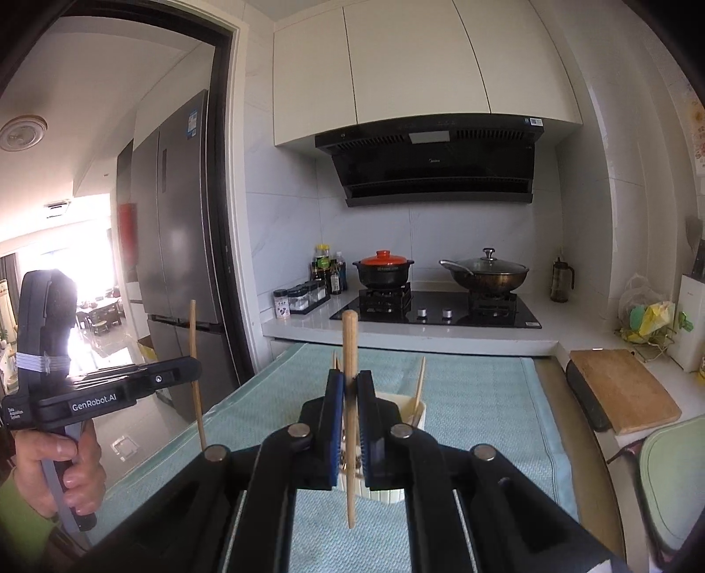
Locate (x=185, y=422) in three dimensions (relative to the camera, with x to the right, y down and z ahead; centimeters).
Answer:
(-115.7, 83.4, 153.3)

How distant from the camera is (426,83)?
2.287 feet

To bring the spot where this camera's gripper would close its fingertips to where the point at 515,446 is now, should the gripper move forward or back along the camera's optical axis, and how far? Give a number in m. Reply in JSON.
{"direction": "forward", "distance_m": 0.250}

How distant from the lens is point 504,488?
5.3 cm

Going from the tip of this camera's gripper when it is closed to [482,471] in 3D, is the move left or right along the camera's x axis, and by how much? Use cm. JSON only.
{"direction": "right", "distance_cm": 3.7}

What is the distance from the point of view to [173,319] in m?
1.19

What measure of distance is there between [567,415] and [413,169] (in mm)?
1042

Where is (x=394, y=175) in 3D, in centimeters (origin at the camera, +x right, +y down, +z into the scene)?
(19.8, -56.3, 107.0)

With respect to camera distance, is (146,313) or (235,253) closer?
(235,253)

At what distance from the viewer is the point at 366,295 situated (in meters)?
1.09

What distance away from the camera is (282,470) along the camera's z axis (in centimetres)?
6.2

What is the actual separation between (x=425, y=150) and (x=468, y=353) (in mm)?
803

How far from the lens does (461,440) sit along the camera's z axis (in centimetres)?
43.1

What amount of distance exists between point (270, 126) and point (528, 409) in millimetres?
1323

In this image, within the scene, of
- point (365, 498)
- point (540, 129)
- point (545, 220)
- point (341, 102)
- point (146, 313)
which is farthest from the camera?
point (146, 313)

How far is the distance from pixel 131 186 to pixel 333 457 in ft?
6.16

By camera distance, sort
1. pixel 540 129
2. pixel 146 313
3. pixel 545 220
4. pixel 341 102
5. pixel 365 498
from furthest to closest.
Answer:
pixel 146 313
pixel 545 220
pixel 341 102
pixel 540 129
pixel 365 498

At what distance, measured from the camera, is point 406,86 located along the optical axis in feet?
2.39

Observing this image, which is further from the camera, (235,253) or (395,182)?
(395,182)

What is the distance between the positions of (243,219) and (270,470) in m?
0.95

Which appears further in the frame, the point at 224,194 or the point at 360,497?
the point at 224,194

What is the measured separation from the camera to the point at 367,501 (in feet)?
1.09

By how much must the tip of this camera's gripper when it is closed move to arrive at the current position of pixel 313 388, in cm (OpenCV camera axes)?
(-9.1, 17.5, 53.7)

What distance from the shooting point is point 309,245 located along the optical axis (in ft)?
4.30

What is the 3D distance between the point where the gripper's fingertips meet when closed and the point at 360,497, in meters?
0.34

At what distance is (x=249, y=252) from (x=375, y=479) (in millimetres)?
958

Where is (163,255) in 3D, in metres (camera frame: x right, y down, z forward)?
(-0.923, -0.246, 1.104)
